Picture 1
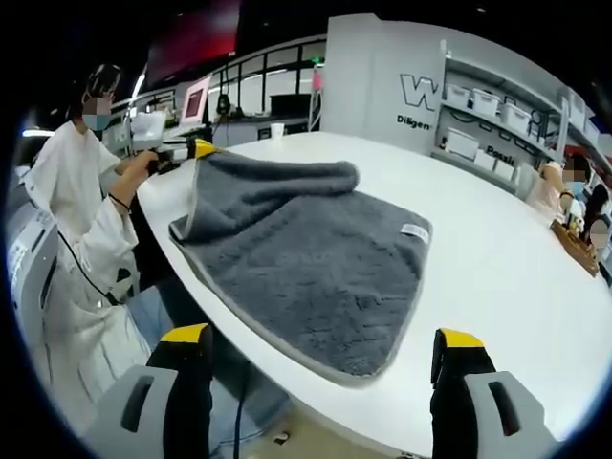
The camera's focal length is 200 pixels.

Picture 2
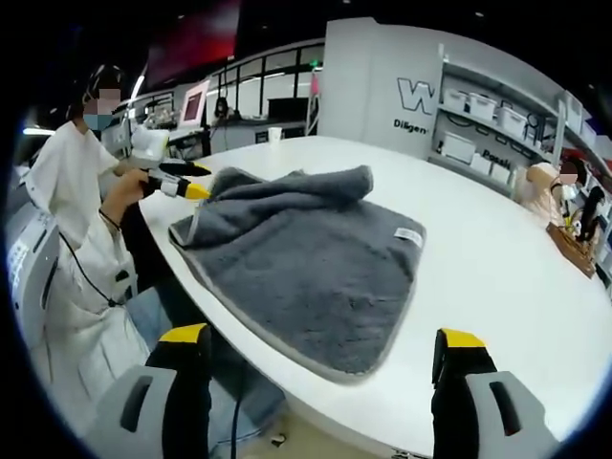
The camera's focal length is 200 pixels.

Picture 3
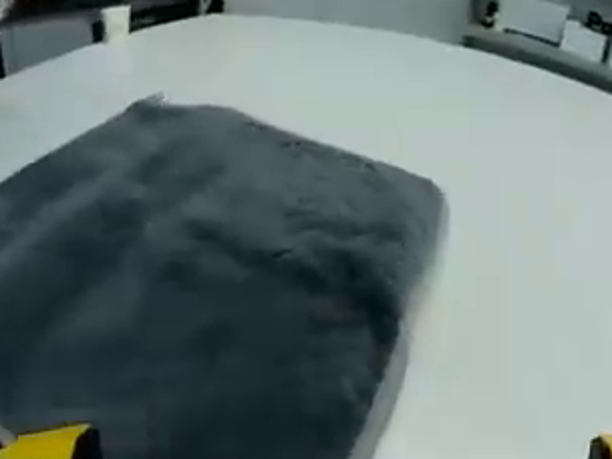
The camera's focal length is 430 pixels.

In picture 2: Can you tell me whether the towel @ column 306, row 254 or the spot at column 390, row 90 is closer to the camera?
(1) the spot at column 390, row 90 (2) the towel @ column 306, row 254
(2) the towel @ column 306, row 254
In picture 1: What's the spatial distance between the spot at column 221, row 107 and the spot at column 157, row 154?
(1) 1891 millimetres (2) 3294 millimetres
(2) 3294 millimetres
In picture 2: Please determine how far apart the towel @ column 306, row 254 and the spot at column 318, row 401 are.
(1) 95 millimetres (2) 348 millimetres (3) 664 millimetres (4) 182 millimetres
(4) 182 millimetres
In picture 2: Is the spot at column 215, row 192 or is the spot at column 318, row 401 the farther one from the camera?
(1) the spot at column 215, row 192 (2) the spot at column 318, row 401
(1) the spot at column 215, row 192
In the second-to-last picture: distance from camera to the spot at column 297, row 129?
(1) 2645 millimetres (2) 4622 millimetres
(1) 2645 millimetres
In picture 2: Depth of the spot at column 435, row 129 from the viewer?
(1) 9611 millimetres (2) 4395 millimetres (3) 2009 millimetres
(3) 2009 millimetres
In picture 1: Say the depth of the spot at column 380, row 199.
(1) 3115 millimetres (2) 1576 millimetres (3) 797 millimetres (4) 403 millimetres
(4) 403 millimetres
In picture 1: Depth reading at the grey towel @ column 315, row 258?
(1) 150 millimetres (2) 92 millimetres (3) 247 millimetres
(3) 247 millimetres
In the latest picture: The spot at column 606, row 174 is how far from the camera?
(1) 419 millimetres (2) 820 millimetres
(1) 419 millimetres
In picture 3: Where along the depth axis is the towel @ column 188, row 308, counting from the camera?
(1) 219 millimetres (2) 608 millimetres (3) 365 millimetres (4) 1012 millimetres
(1) 219 millimetres
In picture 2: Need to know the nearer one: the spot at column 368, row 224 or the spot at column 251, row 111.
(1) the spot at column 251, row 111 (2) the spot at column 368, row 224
(2) the spot at column 368, row 224
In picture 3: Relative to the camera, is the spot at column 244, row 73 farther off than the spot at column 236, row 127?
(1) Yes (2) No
(1) Yes
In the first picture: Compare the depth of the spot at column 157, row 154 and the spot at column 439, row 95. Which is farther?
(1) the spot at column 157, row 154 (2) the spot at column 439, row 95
(2) the spot at column 439, row 95
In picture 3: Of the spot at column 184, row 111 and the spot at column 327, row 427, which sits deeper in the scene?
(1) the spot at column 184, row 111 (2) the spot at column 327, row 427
(1) the spot at column 184, row 111
